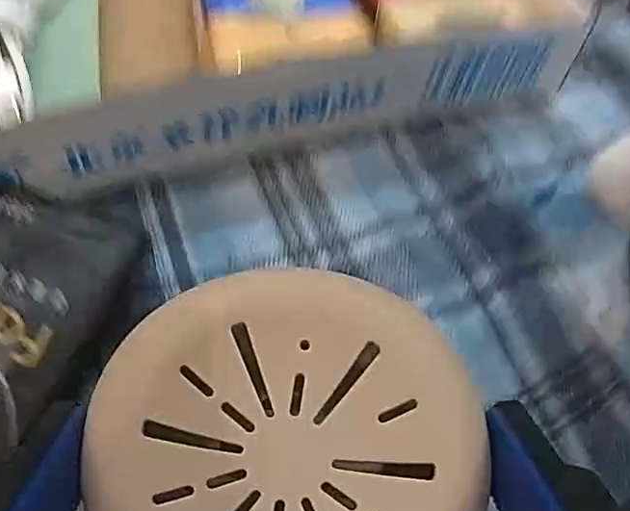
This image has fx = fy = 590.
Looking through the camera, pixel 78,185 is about 154 millimetres away.
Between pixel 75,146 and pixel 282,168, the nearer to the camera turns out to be pixel 75,146.
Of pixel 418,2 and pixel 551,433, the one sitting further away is pixel 418,2.
